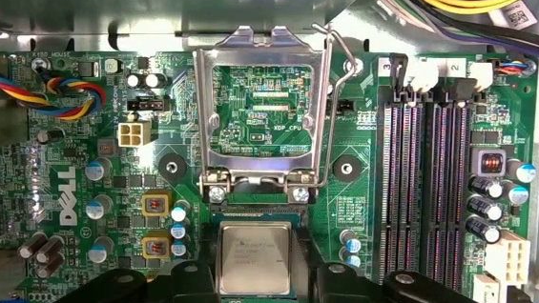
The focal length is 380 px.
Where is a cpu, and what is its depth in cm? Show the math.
Location: (255, 256)
Edge pixels: (254, 221), (254, 295)
Span in pixels = 295 - 221 = 74 px
Real span ≈ 3.2 cm
Depth = focal length * real span / span in pixels = 380 * 3.2 / 74 = 16.4 cm
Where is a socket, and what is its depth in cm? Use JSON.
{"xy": [255, 213], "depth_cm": 16.0}
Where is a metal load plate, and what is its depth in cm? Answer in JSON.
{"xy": [262, 54], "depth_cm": 13.3}
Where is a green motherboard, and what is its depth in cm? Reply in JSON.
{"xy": [62, 171], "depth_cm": 16.4}
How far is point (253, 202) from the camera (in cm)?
16.0
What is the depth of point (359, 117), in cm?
16.0
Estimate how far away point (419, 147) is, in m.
0.158
